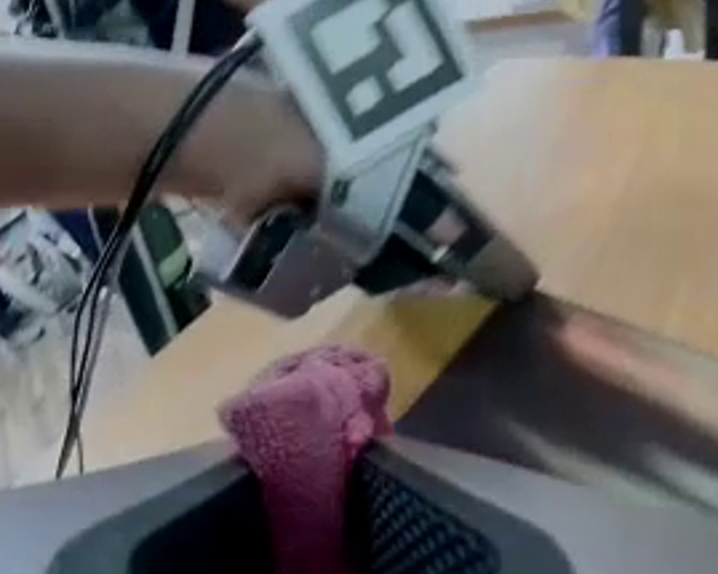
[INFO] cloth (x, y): (302, 532)
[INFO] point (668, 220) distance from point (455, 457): 25 cm.
